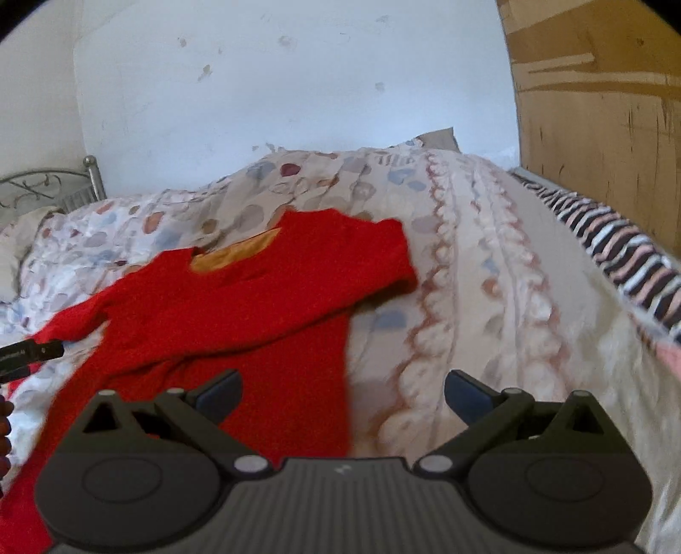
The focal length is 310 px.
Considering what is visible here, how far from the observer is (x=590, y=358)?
18.9 centimetres

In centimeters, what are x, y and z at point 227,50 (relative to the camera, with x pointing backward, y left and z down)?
(-106.3, 54.0, -113.9)

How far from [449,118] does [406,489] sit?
1.44m

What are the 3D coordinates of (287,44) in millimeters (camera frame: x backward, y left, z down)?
(-1049, 251, -1105)

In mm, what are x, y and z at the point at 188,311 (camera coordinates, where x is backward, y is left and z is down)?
(-317, 170, 17)

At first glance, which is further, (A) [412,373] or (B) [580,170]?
(B) [580,170]

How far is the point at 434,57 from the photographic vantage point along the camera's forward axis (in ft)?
3.36

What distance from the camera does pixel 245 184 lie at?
1.894 ft

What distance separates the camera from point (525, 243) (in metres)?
0.35

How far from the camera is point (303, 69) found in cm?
111.1

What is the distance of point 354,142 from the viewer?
1.27 metres

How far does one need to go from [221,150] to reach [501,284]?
1.46m

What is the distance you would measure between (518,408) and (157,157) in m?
1.83

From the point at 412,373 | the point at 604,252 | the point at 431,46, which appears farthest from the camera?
the point at 431,46

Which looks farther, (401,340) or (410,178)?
(410,178)

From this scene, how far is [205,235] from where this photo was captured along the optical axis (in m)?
0.55

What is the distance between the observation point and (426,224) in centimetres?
43.2

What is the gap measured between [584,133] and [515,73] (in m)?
0.54

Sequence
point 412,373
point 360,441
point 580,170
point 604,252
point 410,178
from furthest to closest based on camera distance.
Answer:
point 580,170 → point 410,178 → point 604,252 → point 412,373 → point 360,441

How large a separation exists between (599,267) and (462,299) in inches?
9.35

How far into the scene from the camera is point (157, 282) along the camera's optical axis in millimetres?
404

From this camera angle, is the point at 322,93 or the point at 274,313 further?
the point at 322,93

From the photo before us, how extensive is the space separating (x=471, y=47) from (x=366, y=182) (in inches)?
42.83
